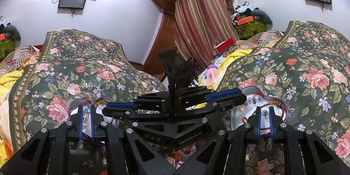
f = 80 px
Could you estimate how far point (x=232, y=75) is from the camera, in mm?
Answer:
about 239 millimeters
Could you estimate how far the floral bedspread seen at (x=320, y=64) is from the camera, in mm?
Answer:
about 167 millimeters
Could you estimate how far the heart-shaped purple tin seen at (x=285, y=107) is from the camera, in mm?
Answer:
about 125 millimeters
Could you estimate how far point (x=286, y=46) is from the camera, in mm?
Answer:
about 396 millimeters
